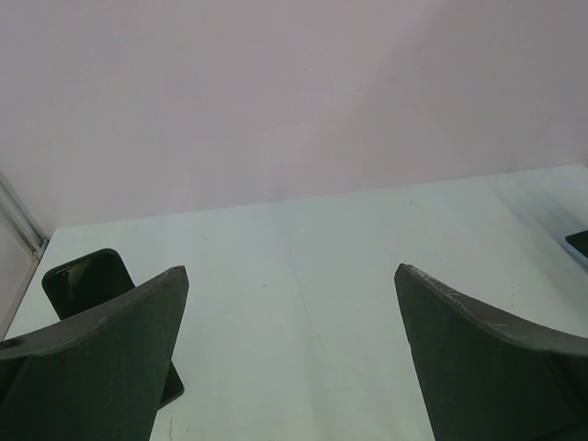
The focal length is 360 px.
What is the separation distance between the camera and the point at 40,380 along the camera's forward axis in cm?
6.7

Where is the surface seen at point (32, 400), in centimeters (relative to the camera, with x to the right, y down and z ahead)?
(-4.8, 3.2, 6.4)

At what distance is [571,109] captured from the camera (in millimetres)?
680

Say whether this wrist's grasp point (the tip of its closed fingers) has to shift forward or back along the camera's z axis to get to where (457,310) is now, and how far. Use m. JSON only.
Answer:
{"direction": "back", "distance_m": 0.058}

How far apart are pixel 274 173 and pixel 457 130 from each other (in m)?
0.35

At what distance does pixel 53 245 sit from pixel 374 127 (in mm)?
606

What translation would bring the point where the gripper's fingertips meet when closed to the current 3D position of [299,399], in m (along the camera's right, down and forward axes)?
(0.004, 0.197, 0.287)

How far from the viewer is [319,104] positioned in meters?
0.59

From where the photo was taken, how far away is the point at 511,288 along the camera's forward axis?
1.794ft

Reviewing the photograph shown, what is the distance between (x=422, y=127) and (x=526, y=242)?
270mm

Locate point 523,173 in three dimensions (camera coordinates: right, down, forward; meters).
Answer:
(0.483, -0.108, 0.760)

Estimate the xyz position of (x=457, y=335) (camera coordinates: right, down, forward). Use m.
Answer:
(0.041, 0.028, 0.090)

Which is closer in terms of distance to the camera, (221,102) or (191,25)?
(191,25)

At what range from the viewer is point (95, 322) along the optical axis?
0.294 ft

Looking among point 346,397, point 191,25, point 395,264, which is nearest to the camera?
point 346,397

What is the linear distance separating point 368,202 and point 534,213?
12.14 inches

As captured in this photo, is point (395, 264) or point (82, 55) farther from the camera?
point (395, 264)

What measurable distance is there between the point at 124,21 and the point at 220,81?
0.14 metres

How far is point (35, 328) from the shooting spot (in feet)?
1.68

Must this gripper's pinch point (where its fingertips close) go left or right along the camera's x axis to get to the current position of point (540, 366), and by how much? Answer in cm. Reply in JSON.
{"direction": "right", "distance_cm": 4.2}

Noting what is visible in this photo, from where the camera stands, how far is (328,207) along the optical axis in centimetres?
69.3

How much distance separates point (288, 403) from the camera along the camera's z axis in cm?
43.2

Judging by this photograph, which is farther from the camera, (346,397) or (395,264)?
(395,264)

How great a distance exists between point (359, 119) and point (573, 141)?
0.48 m

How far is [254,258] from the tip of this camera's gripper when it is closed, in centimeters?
46.0

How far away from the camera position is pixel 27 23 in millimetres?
448

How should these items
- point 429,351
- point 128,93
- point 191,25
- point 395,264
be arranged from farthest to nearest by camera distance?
1. point 395,264
2. point 128,93
3. point 191,25
4. point 429,351
